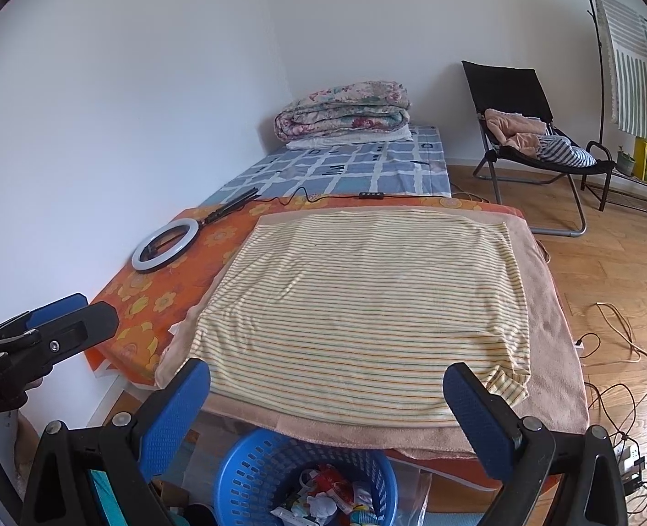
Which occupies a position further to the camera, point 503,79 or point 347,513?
point 503,79

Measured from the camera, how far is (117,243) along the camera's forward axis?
29.94 inches

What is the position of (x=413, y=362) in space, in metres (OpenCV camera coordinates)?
(0.117, 0.127, 0.335)

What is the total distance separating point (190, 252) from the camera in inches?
28.49

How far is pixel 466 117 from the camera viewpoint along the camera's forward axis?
1.513 metres

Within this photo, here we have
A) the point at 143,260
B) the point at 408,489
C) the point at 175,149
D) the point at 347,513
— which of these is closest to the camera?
the point at 347,513

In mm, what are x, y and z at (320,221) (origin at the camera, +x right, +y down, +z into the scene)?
(-8, -97, 652)

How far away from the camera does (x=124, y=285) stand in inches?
26.65

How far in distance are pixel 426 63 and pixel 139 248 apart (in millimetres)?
1873

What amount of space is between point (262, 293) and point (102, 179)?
713 mm

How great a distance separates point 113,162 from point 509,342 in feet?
3.687

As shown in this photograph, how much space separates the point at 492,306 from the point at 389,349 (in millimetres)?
182

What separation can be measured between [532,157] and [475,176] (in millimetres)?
707

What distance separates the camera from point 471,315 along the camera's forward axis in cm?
37.6

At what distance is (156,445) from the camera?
0.062 meters

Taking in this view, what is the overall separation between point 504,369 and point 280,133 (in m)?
1.500

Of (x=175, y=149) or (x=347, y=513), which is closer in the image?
(x=347, y=513)

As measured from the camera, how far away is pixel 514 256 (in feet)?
1.505

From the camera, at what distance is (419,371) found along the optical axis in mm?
325

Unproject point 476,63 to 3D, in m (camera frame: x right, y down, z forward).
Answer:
(0.963, -1.286, 1.259)

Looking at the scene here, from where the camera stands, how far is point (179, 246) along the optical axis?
71.4 cm

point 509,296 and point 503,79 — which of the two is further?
point 503,79

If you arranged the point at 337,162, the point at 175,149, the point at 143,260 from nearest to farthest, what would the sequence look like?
the point at 143,260 → the point at 175,149 → the point at 337,162
